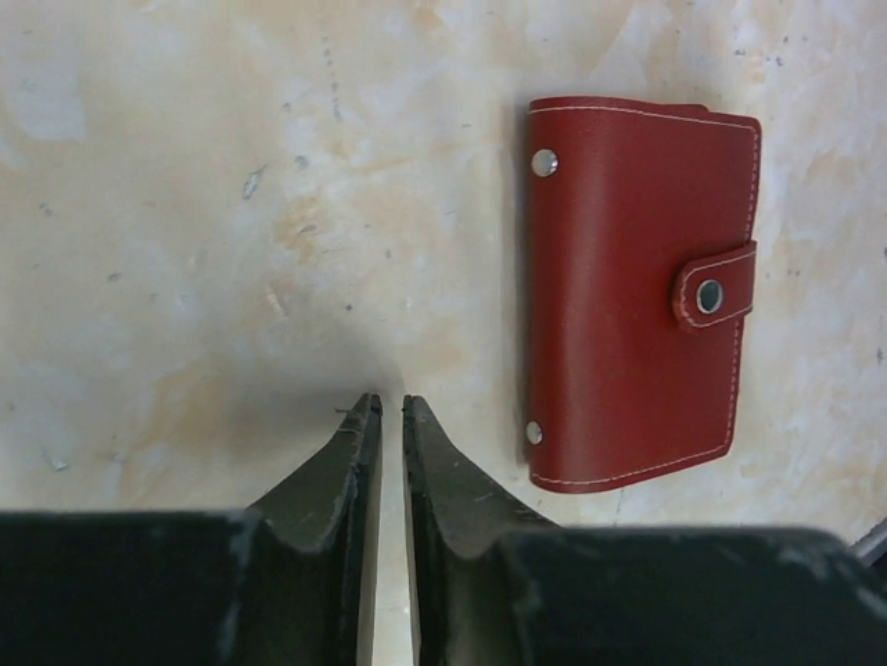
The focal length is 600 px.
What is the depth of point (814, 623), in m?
0.030
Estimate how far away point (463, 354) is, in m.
0.163
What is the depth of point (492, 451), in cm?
17.3
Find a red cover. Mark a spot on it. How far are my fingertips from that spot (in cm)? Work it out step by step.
Where the fingertips would meet: pixel (391, 411), depth ≈ 14.9 cm
Red cover: pixel (643, 179), depth ≈ 15.8 cm
Forward = object depth - fingertip depth = 15.8 - 14.9 = 0.9 cm
Right of the fingertips ≈ 6.7 cm
Down from the fingertips ≈ -6.0 cm
Distance = sqrt(forward^2 + right^2 + down^2) = sqrt(0.9^2 + 6.7^2 + (-6.0)^2) = 9.0 cm
